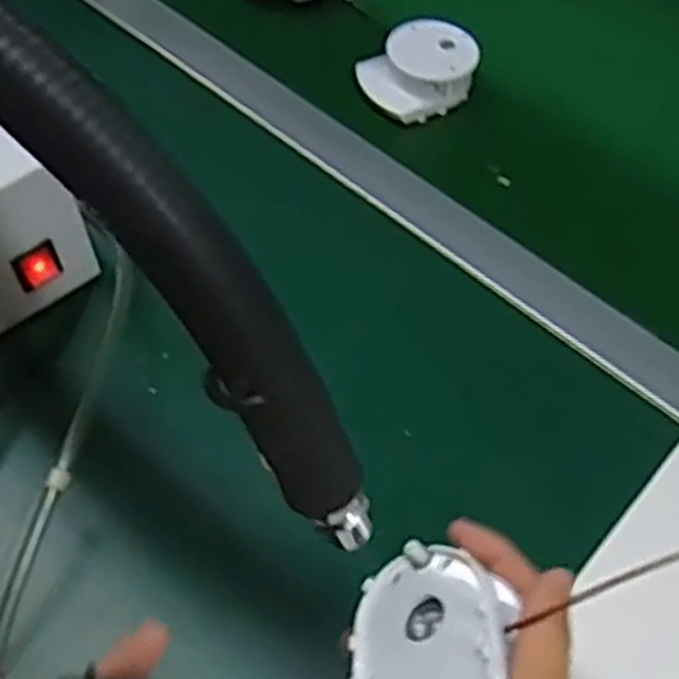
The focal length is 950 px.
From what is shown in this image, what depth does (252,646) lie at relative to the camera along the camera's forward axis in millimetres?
518

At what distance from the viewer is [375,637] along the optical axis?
0.378 meters

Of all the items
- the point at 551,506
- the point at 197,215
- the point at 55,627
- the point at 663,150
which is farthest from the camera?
the point at 663,150

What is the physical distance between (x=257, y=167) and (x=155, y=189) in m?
0.452

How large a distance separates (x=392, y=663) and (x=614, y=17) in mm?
836

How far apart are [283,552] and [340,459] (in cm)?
20.3

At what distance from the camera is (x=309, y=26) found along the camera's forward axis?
0.764m

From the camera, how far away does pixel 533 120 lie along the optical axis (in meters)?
1.077

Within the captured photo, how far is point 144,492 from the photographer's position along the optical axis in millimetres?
517

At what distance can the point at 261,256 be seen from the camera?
73.5cm

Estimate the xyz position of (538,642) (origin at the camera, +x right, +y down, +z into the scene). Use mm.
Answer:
(74, 112, 353)

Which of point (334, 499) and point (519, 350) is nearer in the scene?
point (334, 499)

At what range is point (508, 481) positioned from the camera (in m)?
0.705

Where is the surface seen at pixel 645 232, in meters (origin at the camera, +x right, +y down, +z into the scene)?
(0.338, -0.118, 1.056)

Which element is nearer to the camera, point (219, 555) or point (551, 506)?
point (219, 555)

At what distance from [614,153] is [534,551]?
53.7 cm

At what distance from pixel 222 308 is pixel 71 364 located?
295mm

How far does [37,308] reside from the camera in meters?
0.560

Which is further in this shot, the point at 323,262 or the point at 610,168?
the point at 610,168

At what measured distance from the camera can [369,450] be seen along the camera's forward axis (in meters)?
0.743

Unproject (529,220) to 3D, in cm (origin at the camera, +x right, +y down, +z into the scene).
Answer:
(21.9, -13.7, 110.0)

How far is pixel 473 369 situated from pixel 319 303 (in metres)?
0.128

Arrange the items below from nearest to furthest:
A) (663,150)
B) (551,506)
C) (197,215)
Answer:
(197,215) → (551,506) → (663,150)
